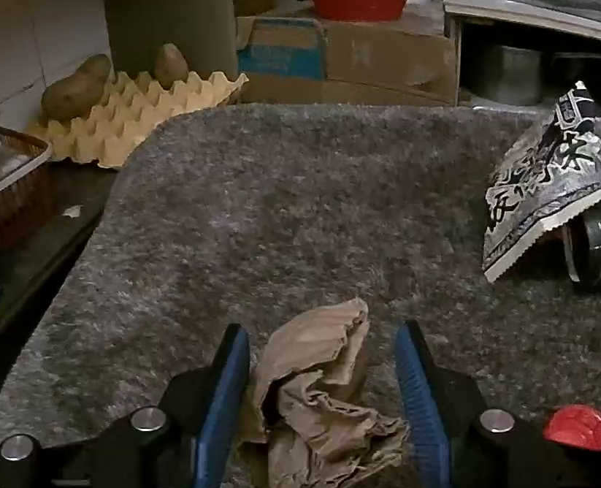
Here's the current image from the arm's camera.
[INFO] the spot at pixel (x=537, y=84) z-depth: 77.0 cm.
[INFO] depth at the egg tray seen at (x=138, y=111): 61.2 cm.
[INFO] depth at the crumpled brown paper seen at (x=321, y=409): 10.6 cm.
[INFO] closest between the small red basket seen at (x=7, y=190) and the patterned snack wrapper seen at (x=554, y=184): The patterned snack wrapper.
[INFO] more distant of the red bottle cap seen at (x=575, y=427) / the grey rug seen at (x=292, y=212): The grey rug.
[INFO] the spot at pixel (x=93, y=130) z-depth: 57.4 cm.
